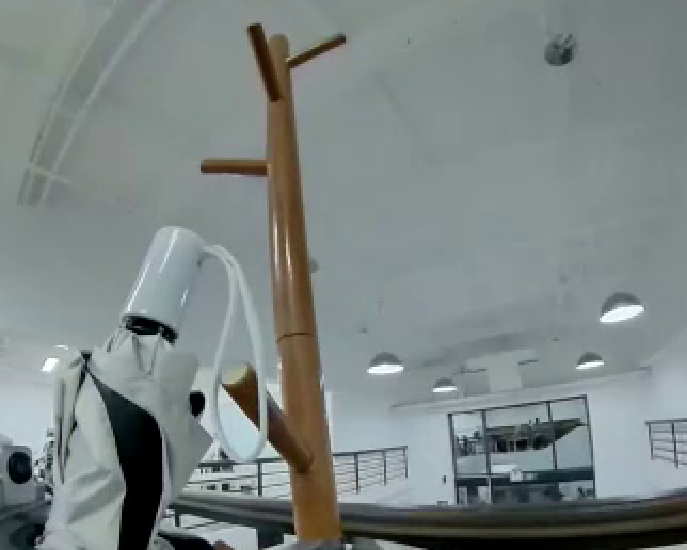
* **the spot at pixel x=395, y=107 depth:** 267.8cm
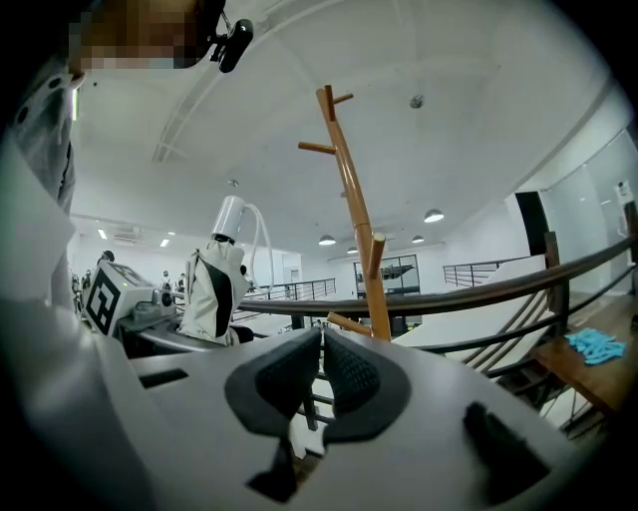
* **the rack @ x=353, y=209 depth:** 27.5cm
